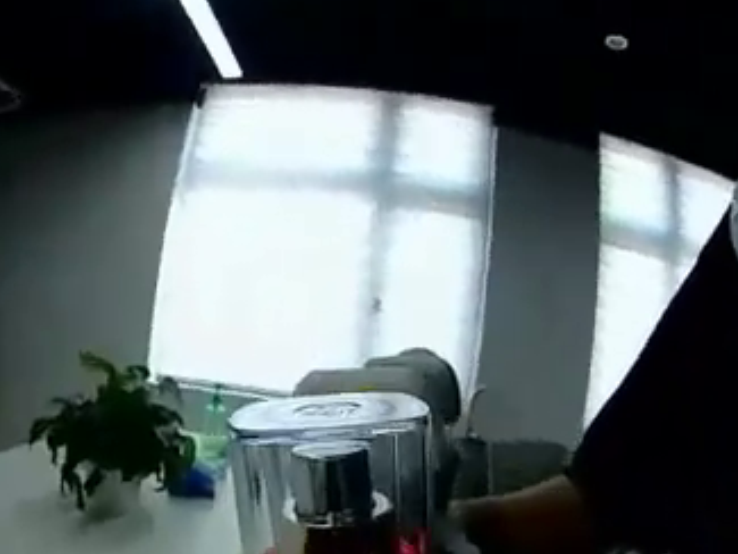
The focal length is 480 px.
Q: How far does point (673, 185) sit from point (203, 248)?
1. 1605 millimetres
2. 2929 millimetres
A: 2
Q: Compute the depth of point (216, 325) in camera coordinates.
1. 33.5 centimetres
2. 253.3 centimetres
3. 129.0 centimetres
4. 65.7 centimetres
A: 2
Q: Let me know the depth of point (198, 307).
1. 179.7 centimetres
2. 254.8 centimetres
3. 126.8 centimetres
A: 2
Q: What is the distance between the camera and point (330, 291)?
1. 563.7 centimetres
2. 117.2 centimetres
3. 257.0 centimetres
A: 3
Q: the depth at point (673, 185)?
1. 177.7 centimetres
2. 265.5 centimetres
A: 2
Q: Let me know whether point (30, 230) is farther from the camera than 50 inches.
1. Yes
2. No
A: 1
